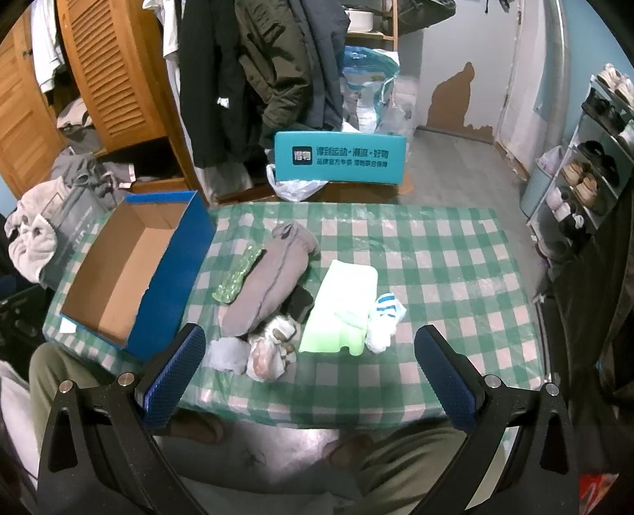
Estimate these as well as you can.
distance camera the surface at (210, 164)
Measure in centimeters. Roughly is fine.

68 centimeters

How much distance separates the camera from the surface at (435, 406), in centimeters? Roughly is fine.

27 centimeters

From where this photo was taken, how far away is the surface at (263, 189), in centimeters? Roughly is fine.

91 centimeters

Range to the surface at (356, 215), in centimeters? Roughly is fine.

49 centimeters

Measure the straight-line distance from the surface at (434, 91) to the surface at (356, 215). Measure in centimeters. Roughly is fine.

142 centimeters

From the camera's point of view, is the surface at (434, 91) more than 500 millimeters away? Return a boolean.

True

